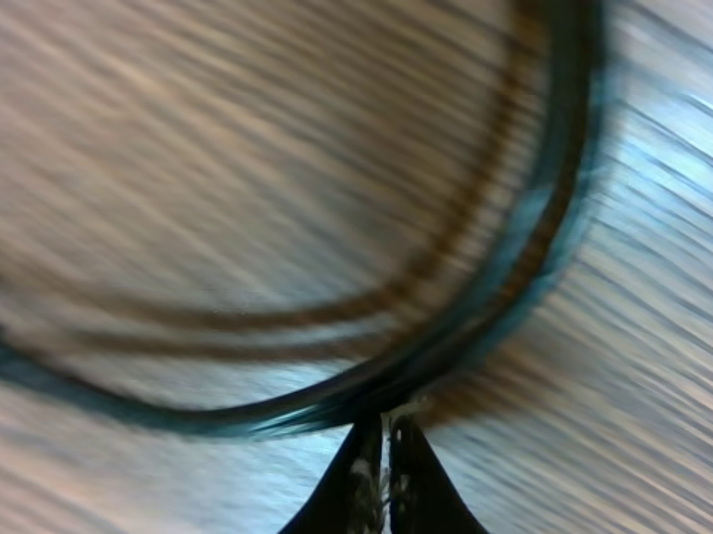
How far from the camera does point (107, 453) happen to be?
0.398 ft

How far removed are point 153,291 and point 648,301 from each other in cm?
9.8

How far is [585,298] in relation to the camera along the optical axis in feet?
0.279

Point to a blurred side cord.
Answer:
[569,223]

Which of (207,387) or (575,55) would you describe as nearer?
(575,55)

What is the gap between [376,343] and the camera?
9.7 centimetres

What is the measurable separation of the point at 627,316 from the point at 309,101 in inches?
2.74

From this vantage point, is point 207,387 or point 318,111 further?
point 207,387

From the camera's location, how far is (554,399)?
0.300 ft

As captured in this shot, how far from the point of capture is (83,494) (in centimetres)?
12.7

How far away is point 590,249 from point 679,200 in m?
0.016

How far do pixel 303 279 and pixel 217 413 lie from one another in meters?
0.039

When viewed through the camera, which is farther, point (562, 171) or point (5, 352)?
point (5, 352)

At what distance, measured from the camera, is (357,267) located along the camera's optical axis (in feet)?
0.308

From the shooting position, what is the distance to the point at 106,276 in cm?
10.8

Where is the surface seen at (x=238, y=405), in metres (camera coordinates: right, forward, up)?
(-0.026, 0.109, -0.031)

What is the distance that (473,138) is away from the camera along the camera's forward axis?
0.083m

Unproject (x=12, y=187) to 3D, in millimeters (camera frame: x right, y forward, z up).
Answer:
(-73, 107, 17)
